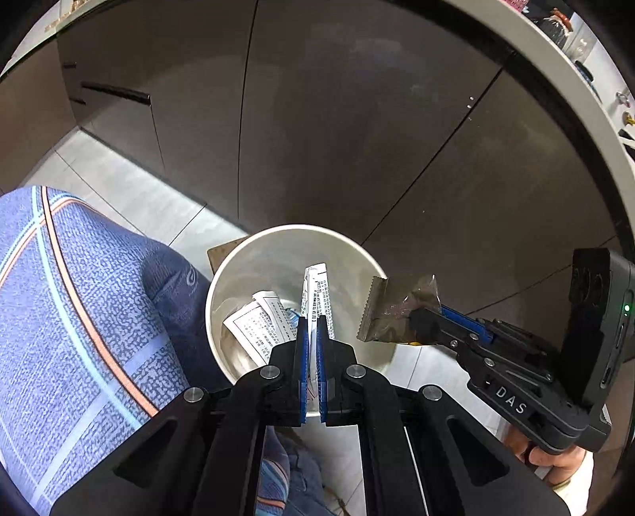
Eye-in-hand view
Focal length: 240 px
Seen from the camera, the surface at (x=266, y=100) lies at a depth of 34.1 cm.
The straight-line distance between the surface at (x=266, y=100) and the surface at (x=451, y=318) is 41.2 cm.
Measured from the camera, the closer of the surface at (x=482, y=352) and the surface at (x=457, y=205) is the surface at (x=482, y=352).
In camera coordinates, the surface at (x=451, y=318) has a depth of 15.1 cm.
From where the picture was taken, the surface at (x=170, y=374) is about 10.0 cm away.
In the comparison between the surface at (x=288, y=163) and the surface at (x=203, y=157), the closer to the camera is the surface at (x=288, y=163).
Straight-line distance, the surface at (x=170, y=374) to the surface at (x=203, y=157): 59.8 cm.
